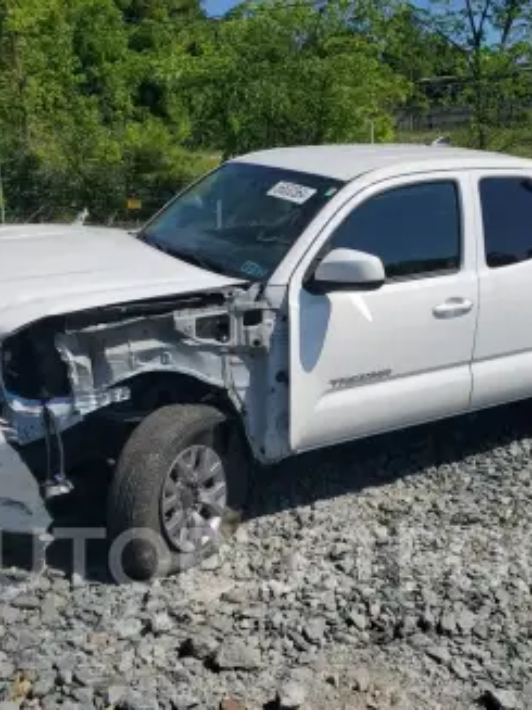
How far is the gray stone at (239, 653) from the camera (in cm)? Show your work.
Edges: (212, 658), (260, 658)
Physical size ≈ 19.0 cm
Size in pixels = 260 − 212 = 48 px
Focal length ≈ 940 px
Depth = focal length × physical size ÷ size in pixels = 940 × 19.0 ÷ 48 = 372.1 cm
